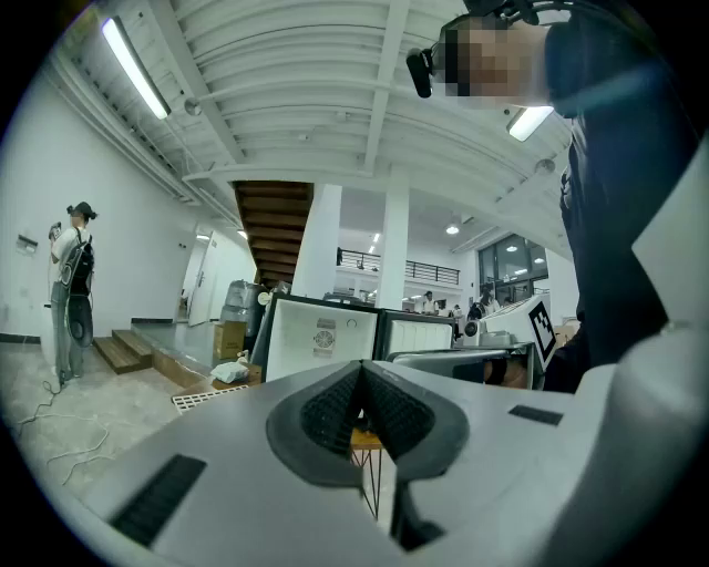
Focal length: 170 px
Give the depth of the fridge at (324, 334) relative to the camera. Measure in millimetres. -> ~794 millimetres
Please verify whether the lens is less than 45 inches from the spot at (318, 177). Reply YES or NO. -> NO
